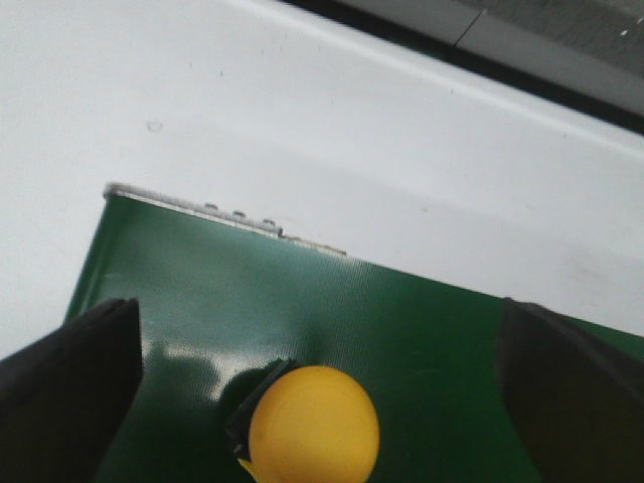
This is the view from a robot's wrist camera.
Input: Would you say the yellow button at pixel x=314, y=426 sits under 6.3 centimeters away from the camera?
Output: no
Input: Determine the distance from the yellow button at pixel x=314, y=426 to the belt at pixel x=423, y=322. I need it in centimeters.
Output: approx. 10.3 centimeters
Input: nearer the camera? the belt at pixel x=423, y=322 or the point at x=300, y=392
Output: the point at x=300, y=392
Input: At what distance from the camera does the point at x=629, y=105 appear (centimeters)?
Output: approx. 38.1 centimeters
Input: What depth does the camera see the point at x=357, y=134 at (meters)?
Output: approx. 0.333 meters
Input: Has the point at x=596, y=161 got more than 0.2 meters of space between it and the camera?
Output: yes
